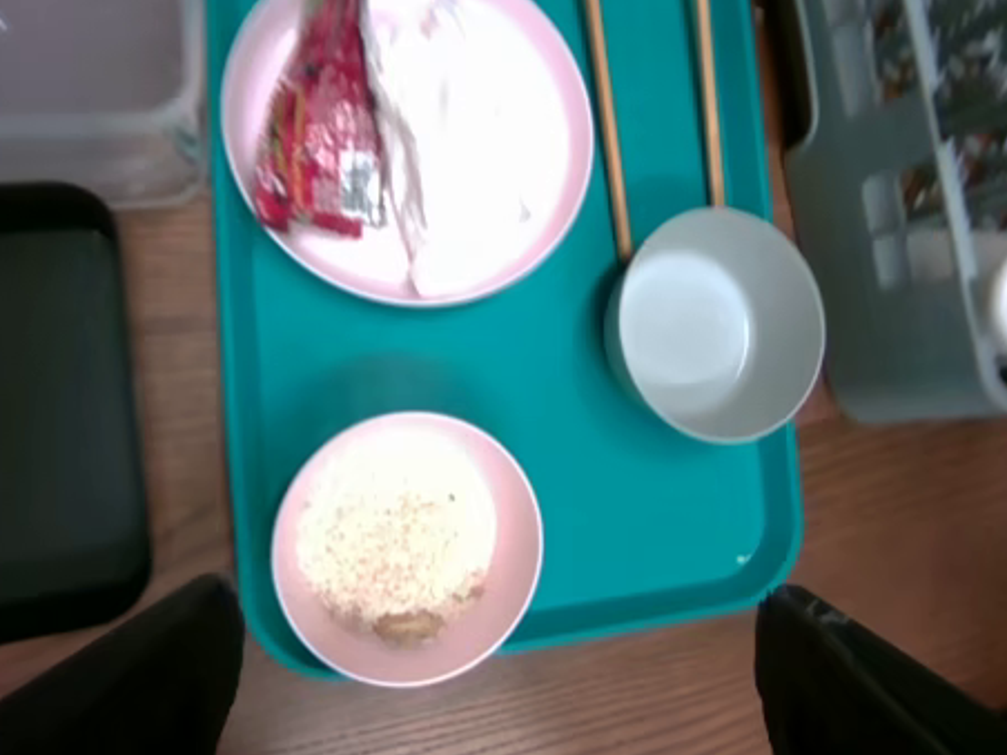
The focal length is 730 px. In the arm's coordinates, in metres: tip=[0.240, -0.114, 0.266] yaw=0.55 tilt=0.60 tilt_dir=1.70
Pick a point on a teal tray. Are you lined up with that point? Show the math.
Teal tray: at (671, 513)
Where the gripper would land, going straight down: (356, 474)
Offset right in the picture ≈ 0.174 m
Offset up in the picture ≈ -0.024 m
Picture right, in the arm's axes = (cos(yaw), sin(yaw)) = (cos(0.55), sin(0.55)) = (0.853, 0.523)
Picture up, in the arm's axes = (-sin(yaw), cos(yaw)) = (-0.523, 0.853)
Move = offset right × picture right + offset up × picture up = 0.174 × (0.853, 0.523) + (-0.024) × (-0.523, 0.853) = (0.161, 0.071) m
Target = tip + move = (0.240, -0.114) + (0.161, 0.071) = (0.401, -0.043) m
Length of the move = √(0.161² + 0.071²) = 0.176 m
Lined up (within 0.02 m)? 0.176 ≥ 0.02, so no
